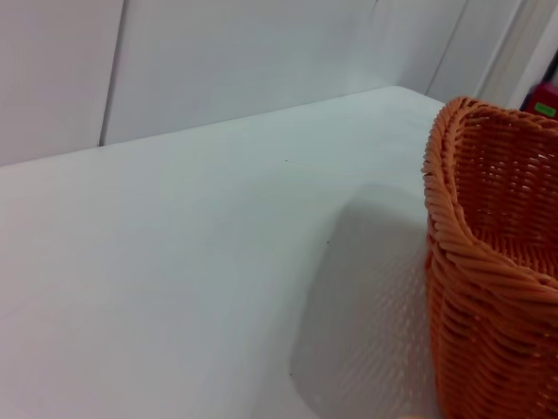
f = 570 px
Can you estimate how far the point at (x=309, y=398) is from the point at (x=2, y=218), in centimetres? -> Around 18.9 cm.
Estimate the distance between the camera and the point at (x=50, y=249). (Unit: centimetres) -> Around 30.3 cm.
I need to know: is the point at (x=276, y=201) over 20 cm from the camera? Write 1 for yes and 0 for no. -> 1
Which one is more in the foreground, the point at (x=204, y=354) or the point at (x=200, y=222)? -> The point at (x=204, y=354).
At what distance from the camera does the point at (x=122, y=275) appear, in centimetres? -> Around 30.1 cm.
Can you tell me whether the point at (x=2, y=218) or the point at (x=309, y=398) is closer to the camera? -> The point at (x=309, y=398).
